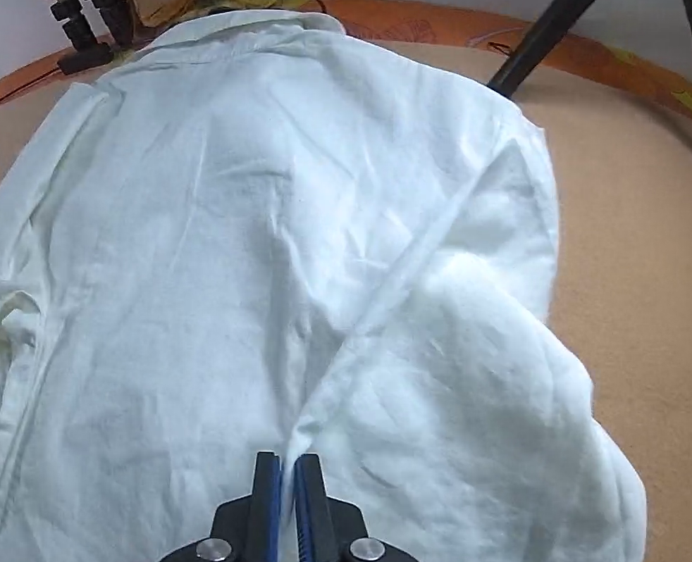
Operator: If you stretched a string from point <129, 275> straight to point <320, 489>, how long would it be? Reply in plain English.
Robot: A string stretched from point <129, 275> to point <320, 489> would measure 5.7 in.
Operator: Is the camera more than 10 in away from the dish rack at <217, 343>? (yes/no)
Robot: I'd need a view that shows the dish rack, and this one doesn't.
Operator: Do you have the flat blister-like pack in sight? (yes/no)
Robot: no
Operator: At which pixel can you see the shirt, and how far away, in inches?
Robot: <204, 257>, 7.3 in
